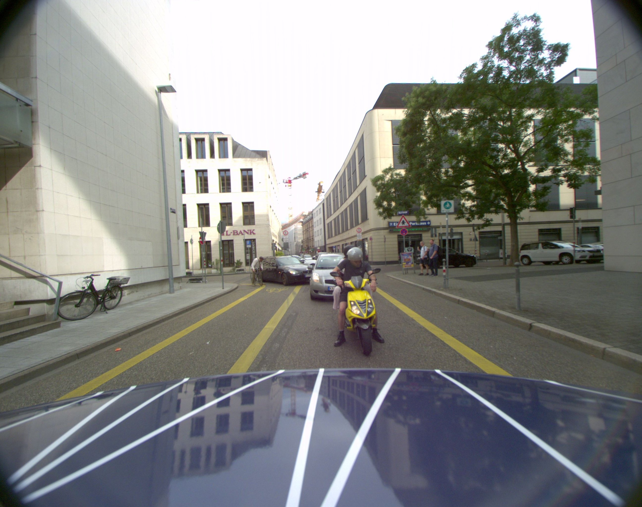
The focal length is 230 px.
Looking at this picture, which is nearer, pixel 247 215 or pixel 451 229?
pixel 451 229

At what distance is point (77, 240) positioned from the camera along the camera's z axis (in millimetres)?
5936

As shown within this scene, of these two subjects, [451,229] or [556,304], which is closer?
[556,304]

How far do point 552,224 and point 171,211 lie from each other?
127 ft

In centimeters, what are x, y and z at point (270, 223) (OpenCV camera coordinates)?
(-583, -365, 2523)

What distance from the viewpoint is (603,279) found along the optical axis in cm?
785

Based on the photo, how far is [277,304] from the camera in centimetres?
758

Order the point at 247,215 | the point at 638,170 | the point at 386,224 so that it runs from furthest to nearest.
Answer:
the point at 247,215, the point at 386,224, the point at 638,170

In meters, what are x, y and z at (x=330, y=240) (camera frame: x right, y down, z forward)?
(2.04, -4.14, 59.69)

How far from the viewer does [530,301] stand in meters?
5.96

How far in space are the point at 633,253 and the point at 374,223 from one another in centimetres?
1917

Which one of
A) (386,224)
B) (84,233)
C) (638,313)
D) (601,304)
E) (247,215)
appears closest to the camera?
(638,313)

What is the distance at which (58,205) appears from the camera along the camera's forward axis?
5488 mm

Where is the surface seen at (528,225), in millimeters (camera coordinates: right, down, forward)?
(24783, -3610, 27095)

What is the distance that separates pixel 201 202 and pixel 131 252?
18.6m

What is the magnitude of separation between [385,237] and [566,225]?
23.5 m

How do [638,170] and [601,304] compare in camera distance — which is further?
[638,170]

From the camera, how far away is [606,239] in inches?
345

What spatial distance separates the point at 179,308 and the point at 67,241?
327 cm

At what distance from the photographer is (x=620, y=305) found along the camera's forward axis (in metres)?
5.06

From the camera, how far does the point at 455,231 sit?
26.4 metres

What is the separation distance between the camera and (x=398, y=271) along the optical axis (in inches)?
672

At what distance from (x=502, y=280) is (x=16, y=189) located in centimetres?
1510
